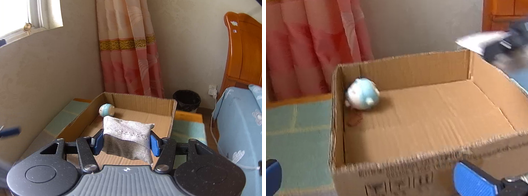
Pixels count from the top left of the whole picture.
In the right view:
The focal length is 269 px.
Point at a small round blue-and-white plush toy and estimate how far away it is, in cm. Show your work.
Location: (363, 95)
Edge pixels: (345, 94), (379, 94)
Span in pixels = 379 - 345 = 34 px
Real span ~ 5.3 cm
Depth = focal length * real span / span in pixels = 269 * 5.3 / 34 = 41.9 cm
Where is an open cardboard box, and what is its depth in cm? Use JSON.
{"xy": [443, 156], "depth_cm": 24.5}
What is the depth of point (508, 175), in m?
0.281
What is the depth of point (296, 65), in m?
0.778
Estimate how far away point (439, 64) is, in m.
0.471
